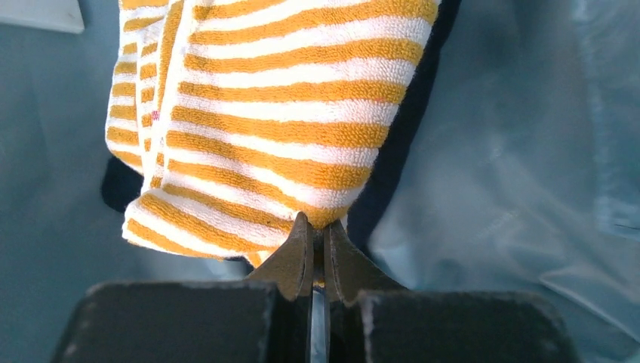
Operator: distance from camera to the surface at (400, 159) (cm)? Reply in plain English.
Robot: The depth of the surface at (400, 159) is 23.6 centimeters.
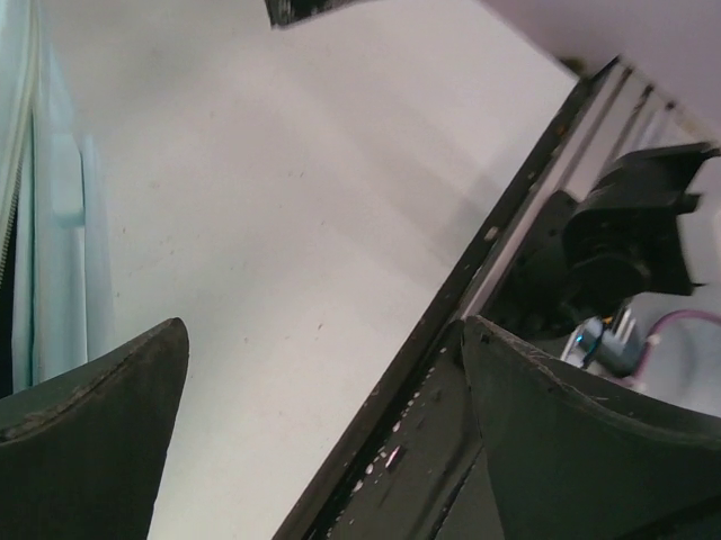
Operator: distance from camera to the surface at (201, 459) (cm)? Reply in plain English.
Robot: The depth of the surface at (201, 459) is 28.9 centimeters.
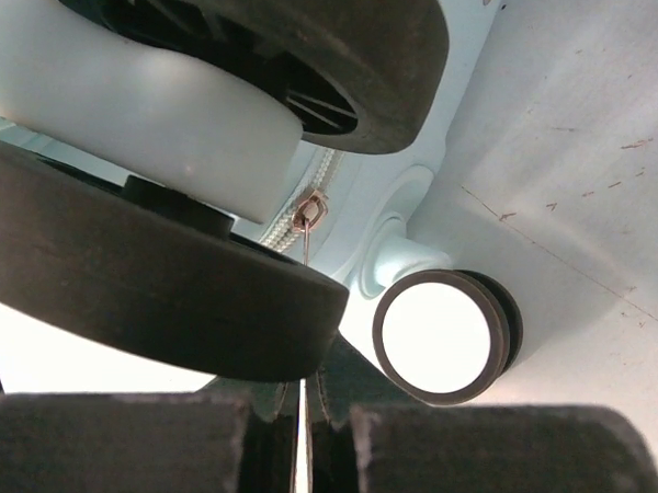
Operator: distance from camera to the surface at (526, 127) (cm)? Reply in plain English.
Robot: The depth of the surface at (526, 127) is 24.1 centimeters.
